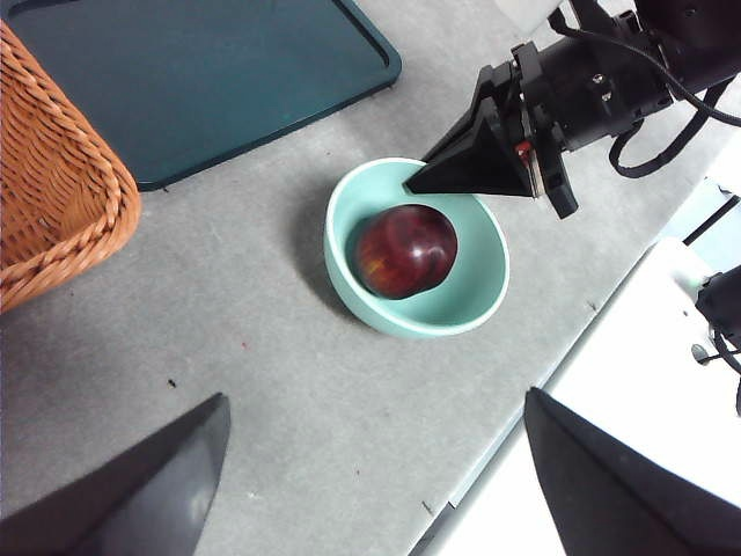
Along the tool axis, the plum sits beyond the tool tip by one hundred ninety-three millimetres.
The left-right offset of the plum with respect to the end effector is fourteen millimetres to the right.
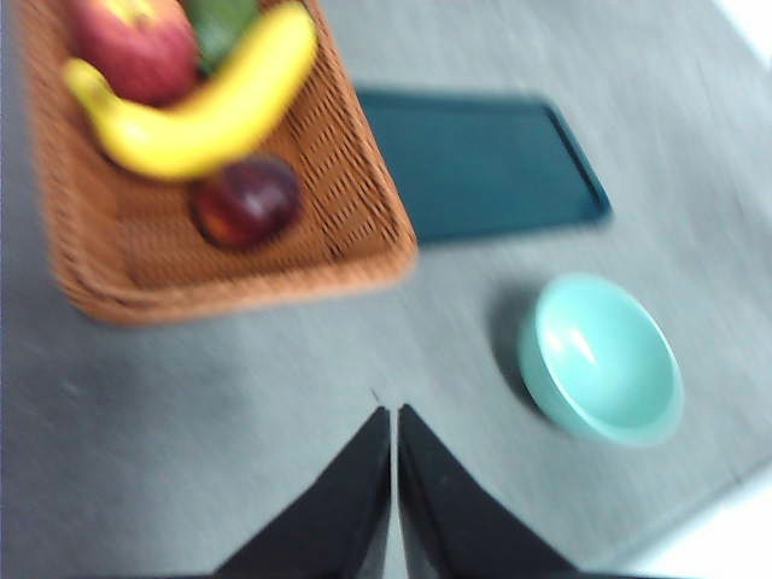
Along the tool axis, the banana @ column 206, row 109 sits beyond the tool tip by two hundred fifty-eight millimetres.
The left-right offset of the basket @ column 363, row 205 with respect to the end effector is twenty-two millimetres to the left.
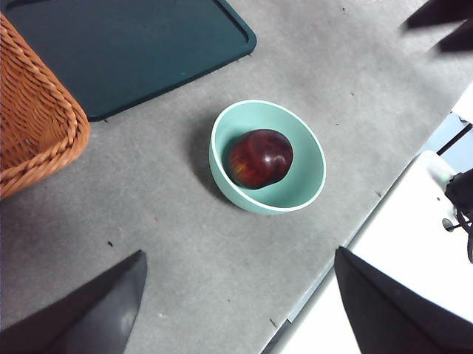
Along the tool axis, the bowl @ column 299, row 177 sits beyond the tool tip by two hundred twenty-seven millimetres.
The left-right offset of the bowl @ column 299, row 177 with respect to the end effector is sixty millimetres to the right.
